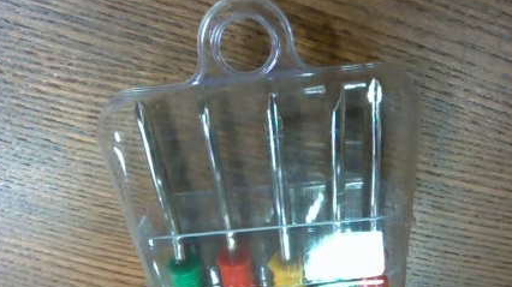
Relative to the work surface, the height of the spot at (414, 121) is 0.0 cm.
